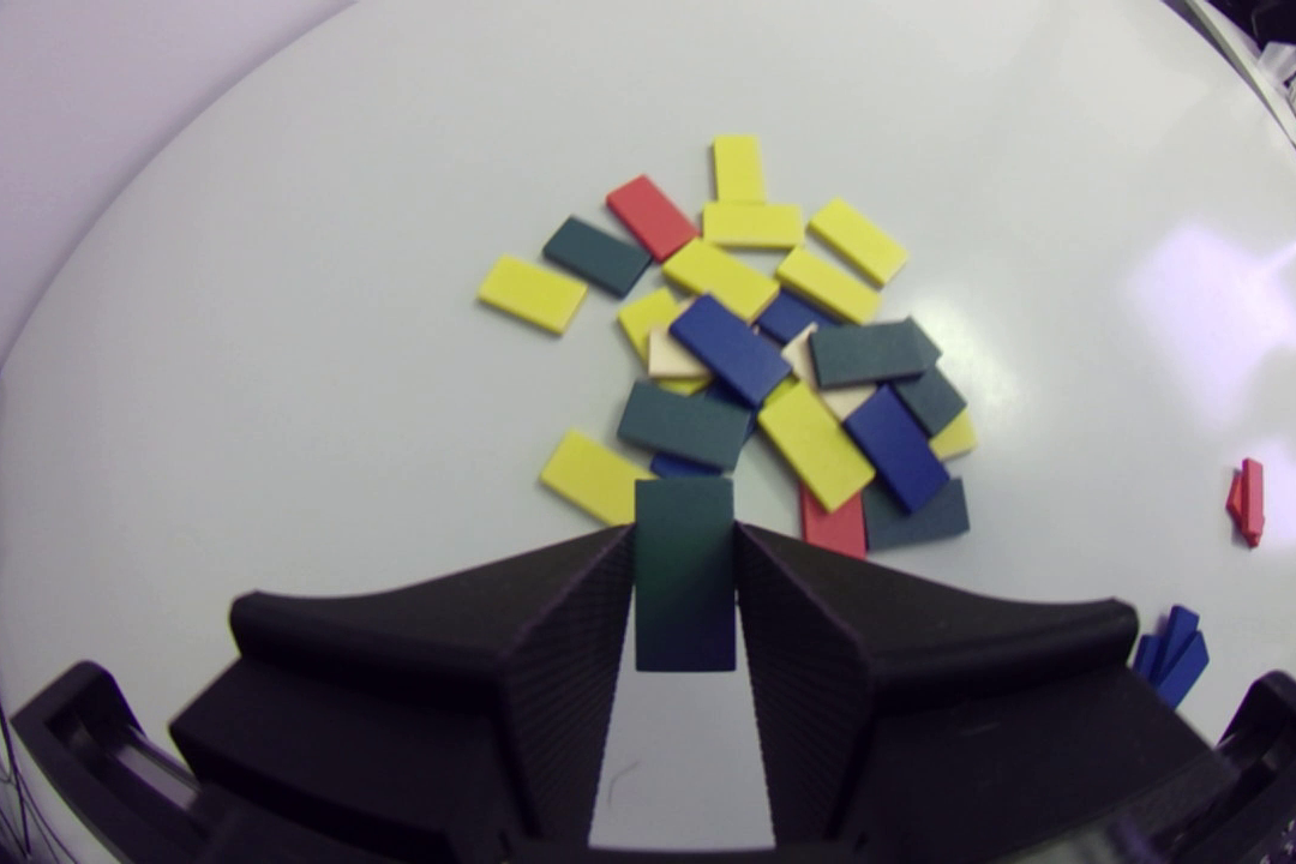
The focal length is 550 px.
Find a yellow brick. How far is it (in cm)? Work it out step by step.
Pixel: (591, 475)
Edges: (579, 508), (612, 451)
Size in pixels = sqrt((612 - 579)**2 + (508 - 451)**2) = 66 px
True size ~ 2.3 cm
Distance = focal length * true size / size in pixels = 550 * 2.3 / 66 = 19.2 cm
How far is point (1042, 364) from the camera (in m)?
0.20
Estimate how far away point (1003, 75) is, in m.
0.27
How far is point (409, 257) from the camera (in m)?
0.22
